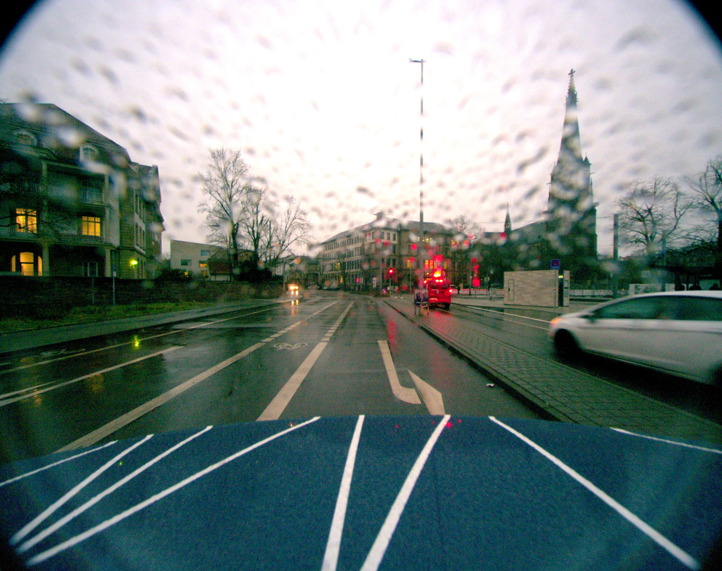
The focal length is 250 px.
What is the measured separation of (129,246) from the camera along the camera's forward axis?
102 feet

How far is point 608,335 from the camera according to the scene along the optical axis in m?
4.45

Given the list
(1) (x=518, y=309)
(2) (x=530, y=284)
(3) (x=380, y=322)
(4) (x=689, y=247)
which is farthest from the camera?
(4) (x=689, y=247)

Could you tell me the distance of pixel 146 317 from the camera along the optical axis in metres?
13.8

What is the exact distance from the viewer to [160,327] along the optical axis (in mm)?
11162

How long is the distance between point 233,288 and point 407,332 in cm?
2682

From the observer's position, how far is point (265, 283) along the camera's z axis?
35567 millimetres

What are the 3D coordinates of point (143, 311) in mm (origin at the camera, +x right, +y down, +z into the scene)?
(-13384, 1381, 15520)

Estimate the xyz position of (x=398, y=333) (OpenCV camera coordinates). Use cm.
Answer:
(129, 160, 902)

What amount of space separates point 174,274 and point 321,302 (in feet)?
47.3

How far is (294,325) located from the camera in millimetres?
11488

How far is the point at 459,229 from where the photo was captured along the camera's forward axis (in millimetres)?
65936

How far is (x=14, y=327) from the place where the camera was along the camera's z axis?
9698mm

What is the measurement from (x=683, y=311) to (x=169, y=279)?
102ft

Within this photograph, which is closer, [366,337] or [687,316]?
[687,316]

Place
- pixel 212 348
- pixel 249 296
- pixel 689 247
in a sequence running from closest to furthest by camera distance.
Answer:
pixel 212 348 → pixel 249 296 → pixel 689 247

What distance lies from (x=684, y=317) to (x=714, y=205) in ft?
195

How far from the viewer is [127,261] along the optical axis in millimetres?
31085

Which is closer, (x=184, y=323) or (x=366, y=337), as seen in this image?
(x=366, y=337)

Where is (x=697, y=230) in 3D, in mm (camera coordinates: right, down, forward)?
(46878, -8102, 35415)

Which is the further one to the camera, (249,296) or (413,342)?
(249,296)

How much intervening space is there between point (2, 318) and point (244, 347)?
44.1 feet

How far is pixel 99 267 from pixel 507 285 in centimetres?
4434
